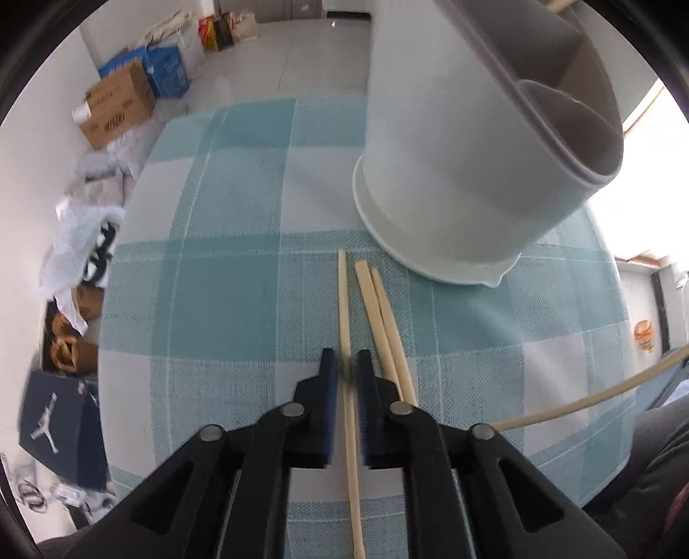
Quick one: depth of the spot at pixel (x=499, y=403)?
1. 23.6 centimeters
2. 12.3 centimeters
2.
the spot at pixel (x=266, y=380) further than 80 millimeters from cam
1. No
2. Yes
2.
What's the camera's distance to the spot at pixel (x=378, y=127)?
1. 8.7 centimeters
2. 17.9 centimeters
1.
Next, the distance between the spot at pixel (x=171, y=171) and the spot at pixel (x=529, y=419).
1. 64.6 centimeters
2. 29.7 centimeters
2.
